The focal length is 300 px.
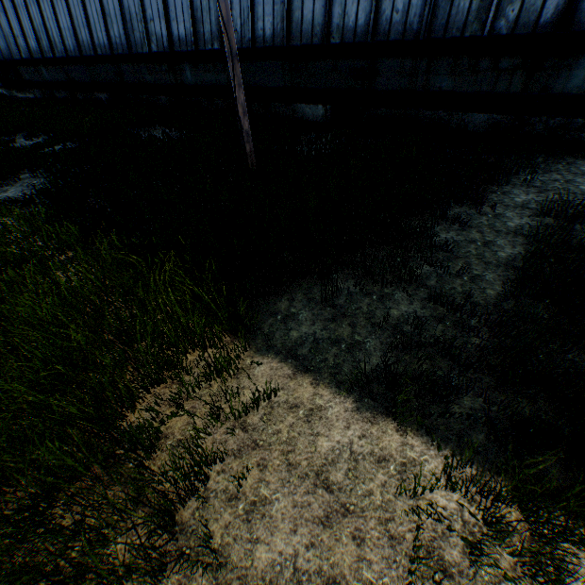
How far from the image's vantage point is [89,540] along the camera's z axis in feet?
7.97

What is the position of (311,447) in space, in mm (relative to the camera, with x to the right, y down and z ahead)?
(192, 1539, 2985)

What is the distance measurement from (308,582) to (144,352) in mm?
2838

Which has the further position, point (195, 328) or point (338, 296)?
point (338, 296)

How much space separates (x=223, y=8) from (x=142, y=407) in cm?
665

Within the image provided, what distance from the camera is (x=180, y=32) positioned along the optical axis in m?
11.9

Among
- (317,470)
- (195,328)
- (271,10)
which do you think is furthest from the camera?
(271,10)

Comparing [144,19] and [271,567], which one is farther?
[144,19]

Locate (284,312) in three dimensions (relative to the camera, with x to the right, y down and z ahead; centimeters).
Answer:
(-11, 30, 433)

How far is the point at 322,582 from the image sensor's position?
2287 mm

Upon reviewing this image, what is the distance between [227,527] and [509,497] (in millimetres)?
2334

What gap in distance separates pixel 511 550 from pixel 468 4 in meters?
10.4

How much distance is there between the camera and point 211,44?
11346 mm

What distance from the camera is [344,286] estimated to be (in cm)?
462

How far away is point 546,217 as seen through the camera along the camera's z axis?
5.41 metres

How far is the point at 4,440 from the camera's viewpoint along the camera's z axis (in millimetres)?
2701

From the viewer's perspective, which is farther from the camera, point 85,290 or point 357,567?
point 85,290

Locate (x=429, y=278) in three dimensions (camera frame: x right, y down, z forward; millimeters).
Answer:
(2075, -200, 4575)

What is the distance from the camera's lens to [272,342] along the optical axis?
396cm

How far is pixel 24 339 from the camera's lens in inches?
156

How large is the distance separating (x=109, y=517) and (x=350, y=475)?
221 centimetres

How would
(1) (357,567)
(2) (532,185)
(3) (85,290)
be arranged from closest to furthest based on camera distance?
(1) (357,567)
(3) (85,290)
(2) (532,185)

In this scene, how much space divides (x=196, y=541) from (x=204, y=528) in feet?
0.31
